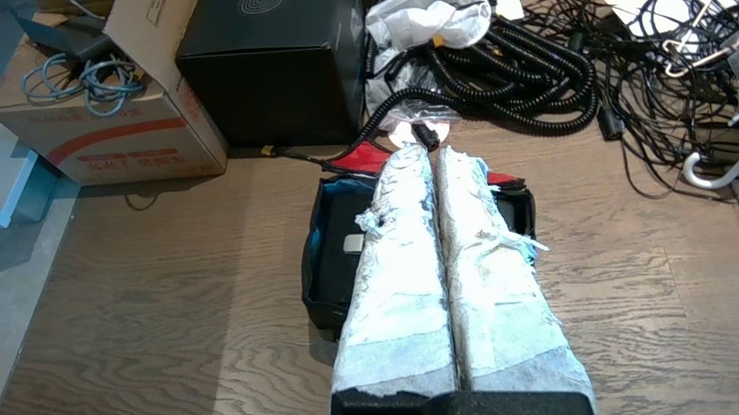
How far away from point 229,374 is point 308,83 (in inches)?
18.55

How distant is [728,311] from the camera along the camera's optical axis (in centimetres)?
67.8

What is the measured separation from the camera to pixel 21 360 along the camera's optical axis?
2.705 feet

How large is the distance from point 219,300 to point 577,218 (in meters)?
0.61

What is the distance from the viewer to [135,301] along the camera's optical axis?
2.766ft

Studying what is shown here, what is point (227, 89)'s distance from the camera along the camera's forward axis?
80.4 centimetres

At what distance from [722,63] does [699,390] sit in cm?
55.5

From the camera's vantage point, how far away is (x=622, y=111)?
0.86 meters

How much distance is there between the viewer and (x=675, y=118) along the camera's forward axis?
2.740 feet

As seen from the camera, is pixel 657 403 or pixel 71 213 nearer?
pixel 657 403

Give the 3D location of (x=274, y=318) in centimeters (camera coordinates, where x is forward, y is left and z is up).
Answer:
(78.8, 15.1, -17.8)

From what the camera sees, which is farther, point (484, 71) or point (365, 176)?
point (484, 71)

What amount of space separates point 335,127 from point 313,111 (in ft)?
0.19

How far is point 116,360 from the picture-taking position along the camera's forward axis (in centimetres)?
79.7

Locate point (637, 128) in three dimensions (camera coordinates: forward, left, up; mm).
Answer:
(838, -480, 143)

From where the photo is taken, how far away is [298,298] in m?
0.80

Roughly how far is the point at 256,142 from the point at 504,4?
0.60 meters

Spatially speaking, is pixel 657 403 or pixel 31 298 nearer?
pixel 657 403

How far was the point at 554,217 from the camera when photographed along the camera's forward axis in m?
0.79

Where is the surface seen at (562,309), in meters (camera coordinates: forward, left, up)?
(0.717, -0.290, -0.154)

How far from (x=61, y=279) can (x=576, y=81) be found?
3.301 feet
